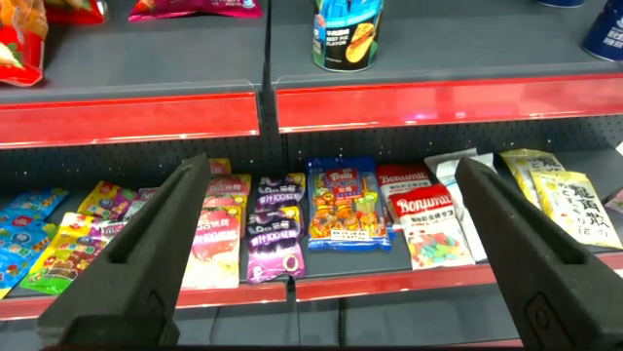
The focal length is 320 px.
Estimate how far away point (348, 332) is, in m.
0.903
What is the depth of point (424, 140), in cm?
75.9
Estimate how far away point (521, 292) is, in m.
0.091
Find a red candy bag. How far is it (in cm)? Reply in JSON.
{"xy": [24, 23], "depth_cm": 31.6}
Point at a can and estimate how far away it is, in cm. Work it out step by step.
Location: (347, 19)
Edge pixels: (313, 36), (378, 36)
Span in pixels = 378 - 313 = 65 px
Real span ≈ 5.9 cm
Distance = focal length * real span / span in pixels = 320 * 5.9 / 65 = 29.0 cm
